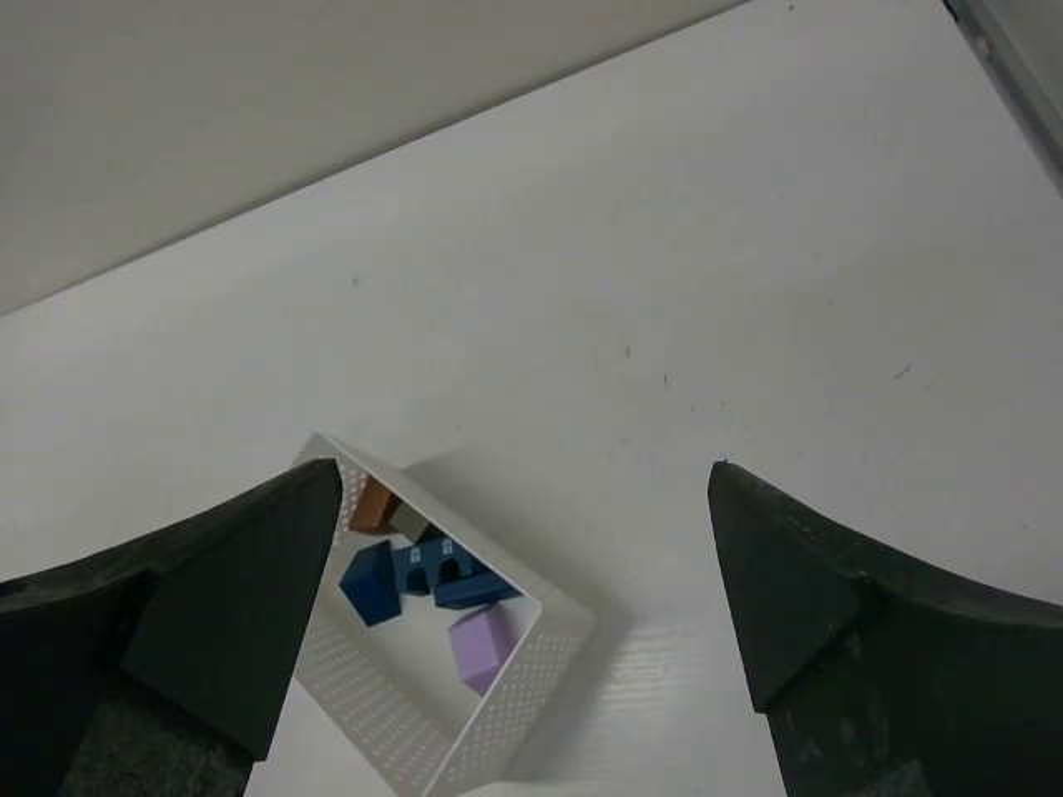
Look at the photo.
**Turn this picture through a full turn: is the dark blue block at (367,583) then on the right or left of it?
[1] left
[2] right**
1

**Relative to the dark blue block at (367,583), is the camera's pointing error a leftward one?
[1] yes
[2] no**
2

